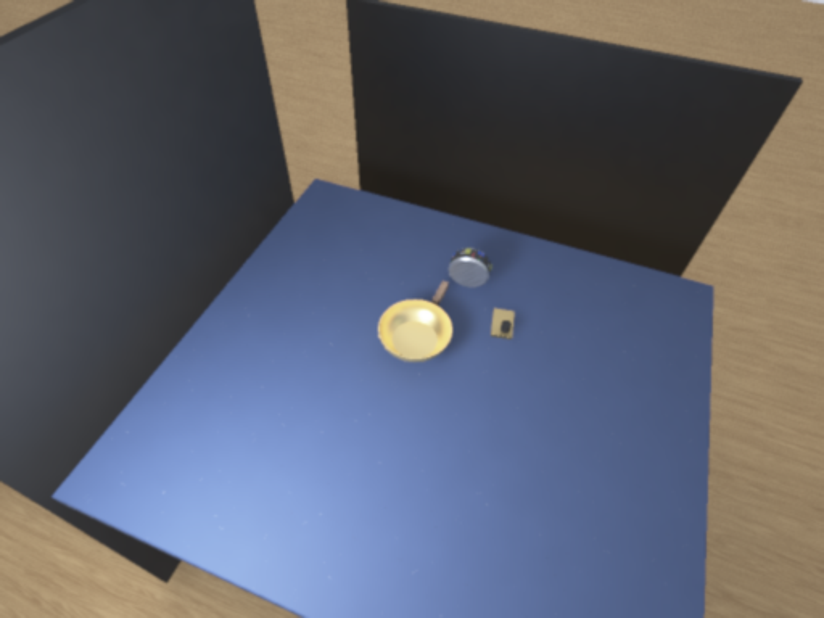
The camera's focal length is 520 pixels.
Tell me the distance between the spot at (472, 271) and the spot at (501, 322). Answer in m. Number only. 0.119
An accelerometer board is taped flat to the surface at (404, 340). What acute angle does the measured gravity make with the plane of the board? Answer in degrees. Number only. 90
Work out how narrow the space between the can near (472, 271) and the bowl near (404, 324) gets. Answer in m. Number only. 0.098
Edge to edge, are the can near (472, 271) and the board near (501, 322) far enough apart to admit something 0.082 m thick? No.
